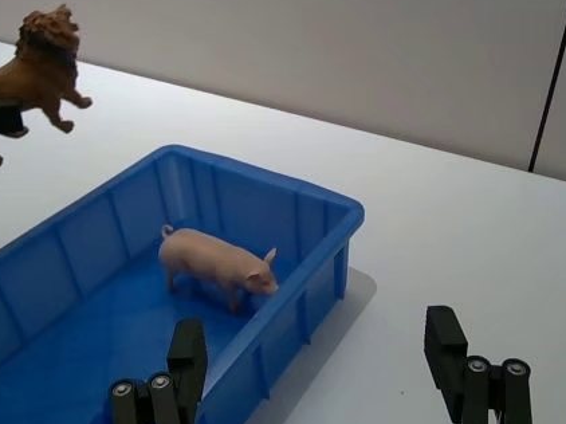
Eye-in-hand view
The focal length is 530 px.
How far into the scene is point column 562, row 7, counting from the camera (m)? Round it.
0.42 m
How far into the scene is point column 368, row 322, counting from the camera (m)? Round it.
0.36 m
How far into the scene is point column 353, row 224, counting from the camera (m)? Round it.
0.34 m
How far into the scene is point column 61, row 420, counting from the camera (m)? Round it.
0.31 m
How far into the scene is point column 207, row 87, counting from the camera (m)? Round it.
0.68 m
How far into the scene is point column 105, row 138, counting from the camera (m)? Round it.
0.59 m
